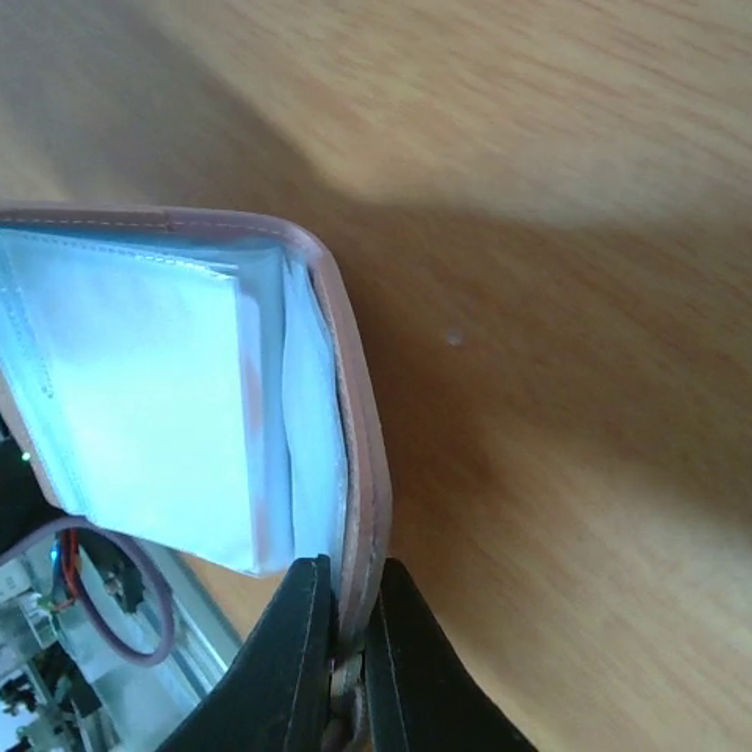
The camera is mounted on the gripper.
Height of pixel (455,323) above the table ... 0.0 inches
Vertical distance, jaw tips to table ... 1.4 inches
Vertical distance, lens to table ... 3.1 inches
